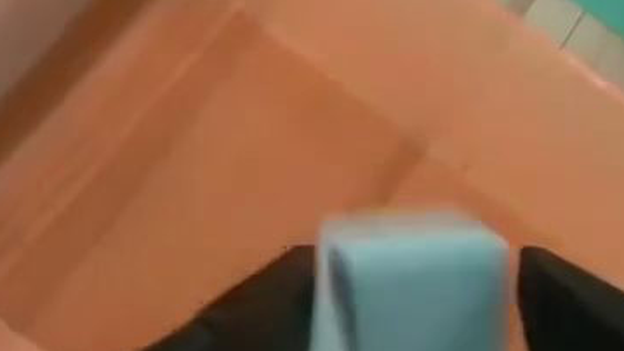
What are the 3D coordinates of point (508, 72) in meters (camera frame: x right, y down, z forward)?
(0.042, -0.022, 0.117)

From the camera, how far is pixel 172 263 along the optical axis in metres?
0.159

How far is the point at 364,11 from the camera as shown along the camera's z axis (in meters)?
0.138

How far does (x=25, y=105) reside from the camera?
0.160 m

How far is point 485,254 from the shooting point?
9.8cm

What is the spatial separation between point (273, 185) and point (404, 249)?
0.070 m

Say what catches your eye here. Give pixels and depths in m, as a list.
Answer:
- teal block (411, 315): 0.099 m
- orange tray (162, 86): 0.168 m

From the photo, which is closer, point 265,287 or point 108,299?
point 265,287

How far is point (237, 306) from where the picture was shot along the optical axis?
0.261 ft

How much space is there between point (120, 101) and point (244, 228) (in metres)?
0.051

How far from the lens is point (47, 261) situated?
6.23 inches

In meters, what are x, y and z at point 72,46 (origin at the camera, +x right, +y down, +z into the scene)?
(-0.065, -0.035, 0.161)

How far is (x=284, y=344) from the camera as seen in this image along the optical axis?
0.081 metres

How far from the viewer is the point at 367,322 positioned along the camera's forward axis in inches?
3.88

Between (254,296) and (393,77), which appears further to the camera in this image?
(393,77)

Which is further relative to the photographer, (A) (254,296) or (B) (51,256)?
(B) (51,256)

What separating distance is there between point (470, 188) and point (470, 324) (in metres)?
0.071
